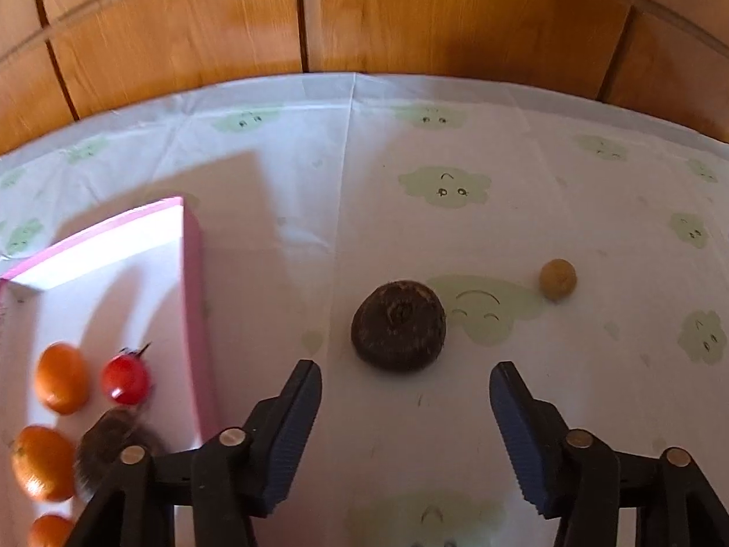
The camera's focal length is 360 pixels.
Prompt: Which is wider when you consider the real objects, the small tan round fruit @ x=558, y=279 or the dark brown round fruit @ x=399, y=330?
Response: the dark brown round fruit

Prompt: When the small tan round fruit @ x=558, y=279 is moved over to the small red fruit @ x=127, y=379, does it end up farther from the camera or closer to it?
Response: closer

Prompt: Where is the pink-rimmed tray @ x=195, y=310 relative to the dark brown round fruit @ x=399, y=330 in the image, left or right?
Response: left

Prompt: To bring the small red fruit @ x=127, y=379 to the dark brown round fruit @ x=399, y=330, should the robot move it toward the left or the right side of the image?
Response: right

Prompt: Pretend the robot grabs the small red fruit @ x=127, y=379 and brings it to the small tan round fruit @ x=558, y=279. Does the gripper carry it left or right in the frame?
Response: right

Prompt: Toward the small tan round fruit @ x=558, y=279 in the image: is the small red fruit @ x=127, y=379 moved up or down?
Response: up

